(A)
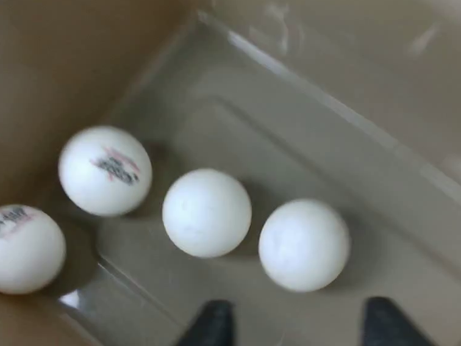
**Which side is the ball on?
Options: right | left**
left

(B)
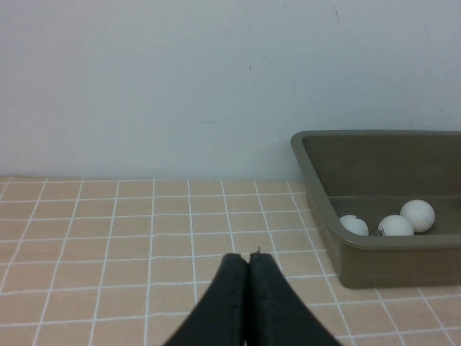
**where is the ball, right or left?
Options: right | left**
right

